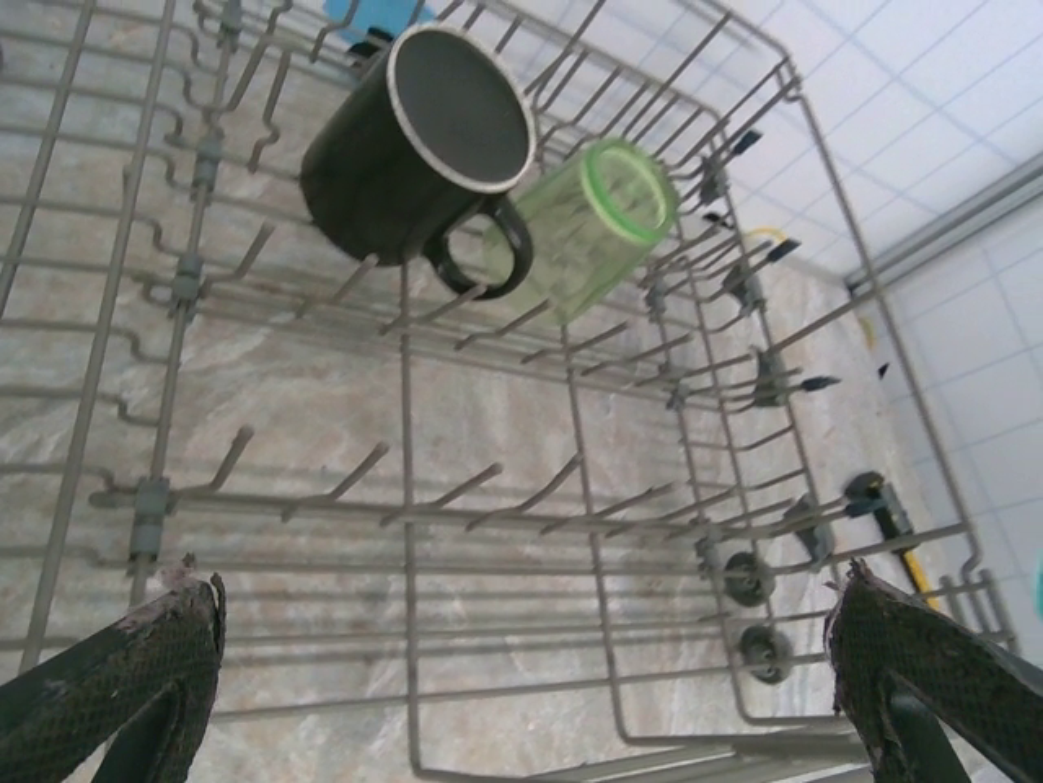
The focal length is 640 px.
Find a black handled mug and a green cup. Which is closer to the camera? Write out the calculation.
Black handled mug: pixel (426, 150), depth ≈ 26.7 cm
Green cup: pixel (598, 212), depth ≈ 32.9 cm
Compare the depths: 26.7 < 32.9
Answer: black handled mug
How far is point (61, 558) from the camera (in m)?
0.25
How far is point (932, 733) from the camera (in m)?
0.08
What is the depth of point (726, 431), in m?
0.49
